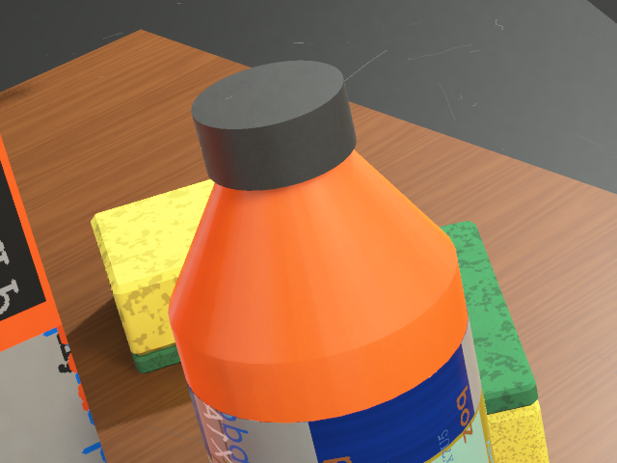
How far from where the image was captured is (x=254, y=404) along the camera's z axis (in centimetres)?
31.8

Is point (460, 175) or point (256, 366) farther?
point (460, 175)

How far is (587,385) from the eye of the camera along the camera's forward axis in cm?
45.0

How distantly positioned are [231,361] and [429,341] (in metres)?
0.04

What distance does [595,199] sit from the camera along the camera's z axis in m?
0.54

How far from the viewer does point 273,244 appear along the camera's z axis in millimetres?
312

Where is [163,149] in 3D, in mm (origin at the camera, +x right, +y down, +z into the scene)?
(-57, -32, 647)

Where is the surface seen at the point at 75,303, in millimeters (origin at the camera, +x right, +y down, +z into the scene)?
(-78, 24, 551)

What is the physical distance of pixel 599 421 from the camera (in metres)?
0.43

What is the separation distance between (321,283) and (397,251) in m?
0.02

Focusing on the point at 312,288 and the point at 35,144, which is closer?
the point at 312,288

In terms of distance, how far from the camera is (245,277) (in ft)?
1.03

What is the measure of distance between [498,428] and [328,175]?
0.11 m

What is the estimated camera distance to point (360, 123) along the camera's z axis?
63.0 cm

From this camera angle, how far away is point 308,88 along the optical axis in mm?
314

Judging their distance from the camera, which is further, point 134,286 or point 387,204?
point 134,286

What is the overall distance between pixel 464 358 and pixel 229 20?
0.46 m
